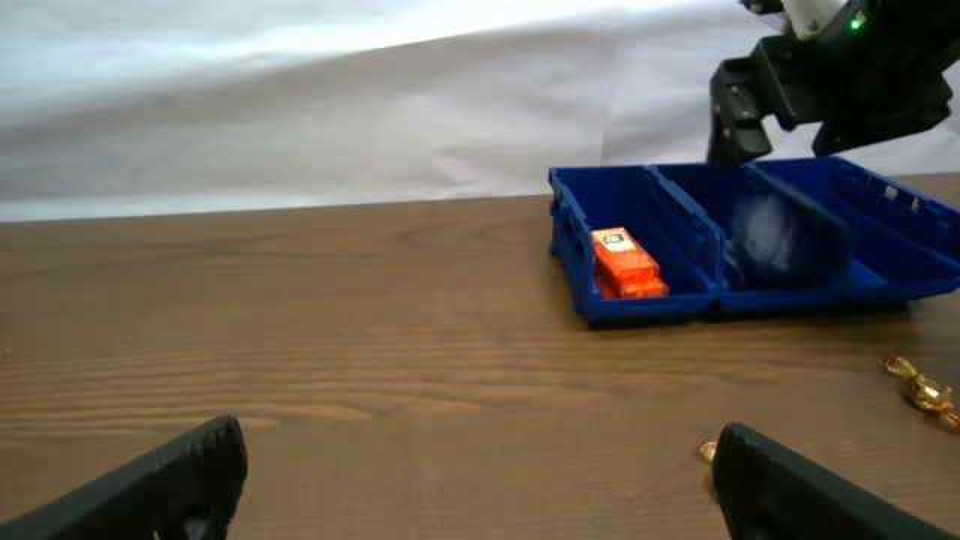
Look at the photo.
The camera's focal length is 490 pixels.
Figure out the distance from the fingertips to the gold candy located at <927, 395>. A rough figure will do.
approximately 363mm

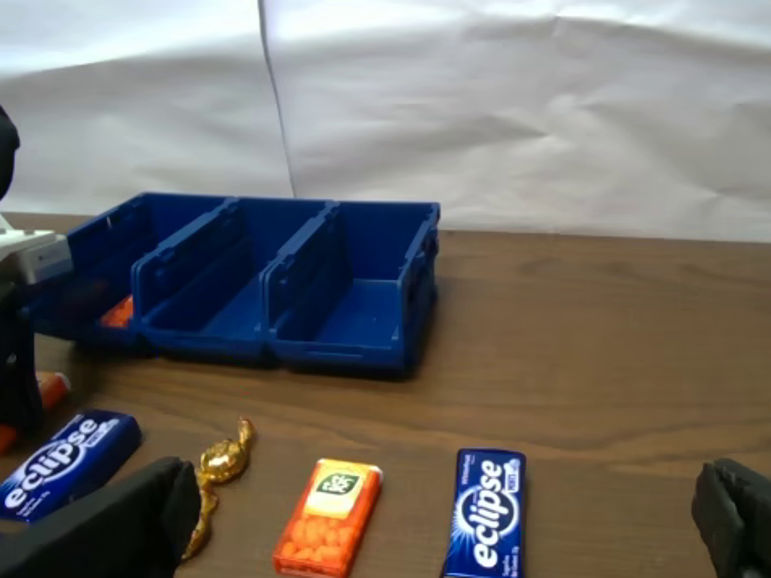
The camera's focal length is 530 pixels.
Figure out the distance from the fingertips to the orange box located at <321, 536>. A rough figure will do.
approximately 197mm

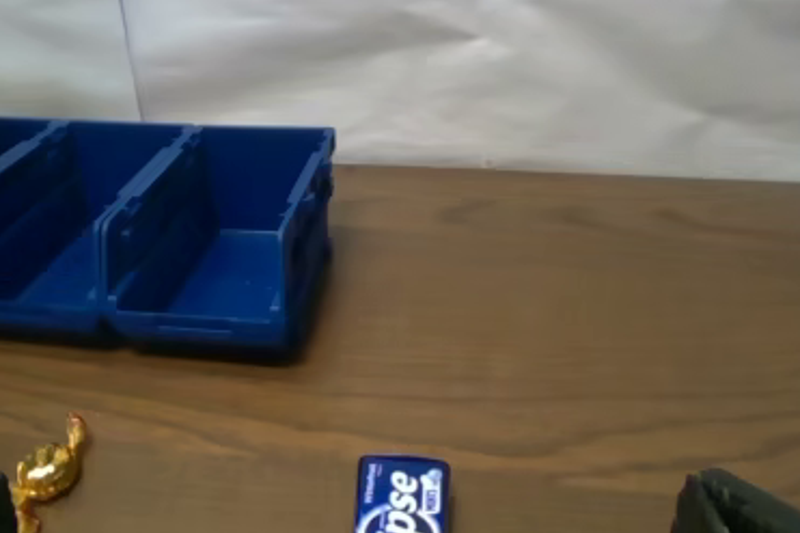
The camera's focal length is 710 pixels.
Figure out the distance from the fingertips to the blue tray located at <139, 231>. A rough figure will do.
approximately 323mm

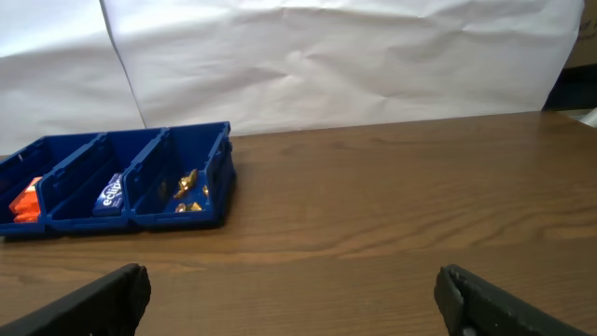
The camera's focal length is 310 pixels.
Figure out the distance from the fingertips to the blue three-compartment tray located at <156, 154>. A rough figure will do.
approximately 373mm

